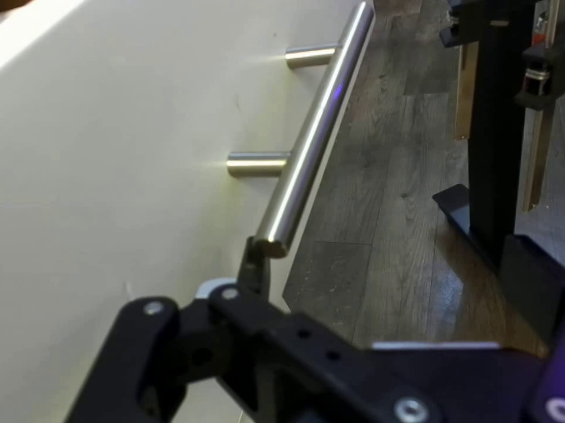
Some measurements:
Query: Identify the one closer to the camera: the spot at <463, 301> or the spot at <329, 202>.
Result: The spot at <463, 301>
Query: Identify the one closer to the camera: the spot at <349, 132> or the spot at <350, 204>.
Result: The spot at <350, 204>
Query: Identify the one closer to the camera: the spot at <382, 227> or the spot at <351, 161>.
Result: The spot at <382, 227>
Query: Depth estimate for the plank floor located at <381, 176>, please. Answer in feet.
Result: Roughly 4 feet
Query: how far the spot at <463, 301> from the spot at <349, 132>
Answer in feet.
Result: Roughly 2 feet
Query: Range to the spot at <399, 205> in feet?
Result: Roughly 4 feet
